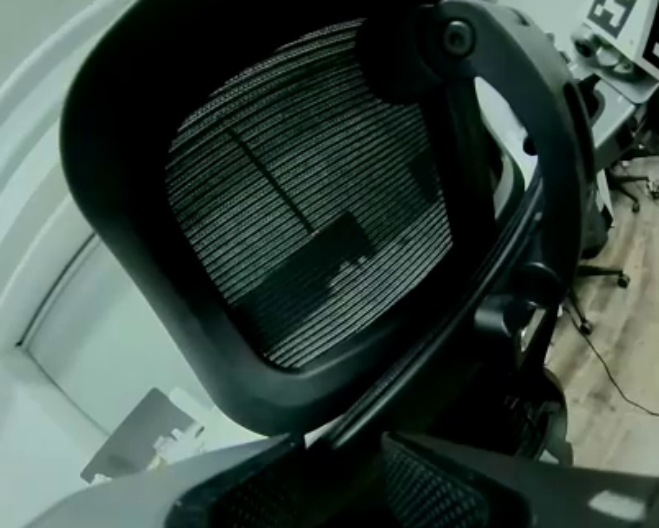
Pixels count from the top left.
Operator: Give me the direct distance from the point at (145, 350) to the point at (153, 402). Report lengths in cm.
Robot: Approx. 33.2 cm
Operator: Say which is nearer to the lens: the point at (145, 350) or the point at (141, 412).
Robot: The point at (141, 412)
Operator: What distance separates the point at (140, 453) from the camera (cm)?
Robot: Approx. 76.0 cm
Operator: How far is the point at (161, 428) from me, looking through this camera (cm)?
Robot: Approx. 80.7 cm
